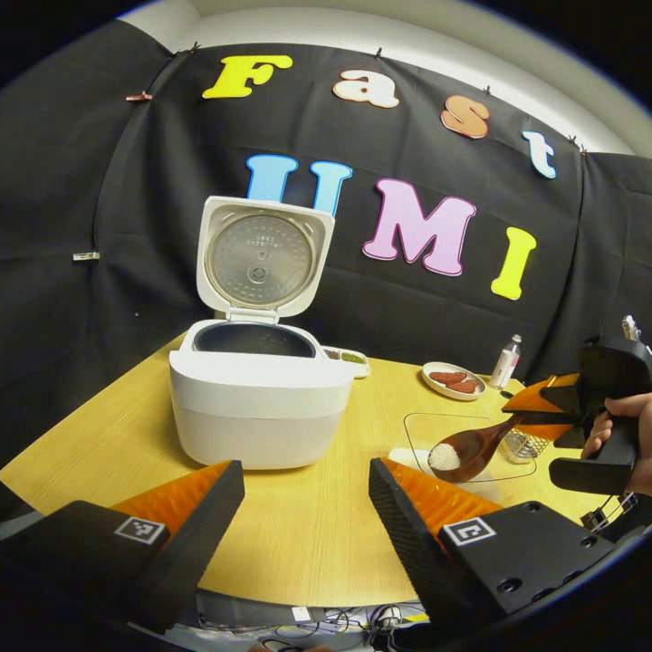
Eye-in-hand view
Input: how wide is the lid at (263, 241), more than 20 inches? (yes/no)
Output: no
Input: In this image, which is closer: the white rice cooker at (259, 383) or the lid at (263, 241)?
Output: the white rice cooker
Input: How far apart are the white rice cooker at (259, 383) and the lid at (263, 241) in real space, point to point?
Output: 0.314 meters
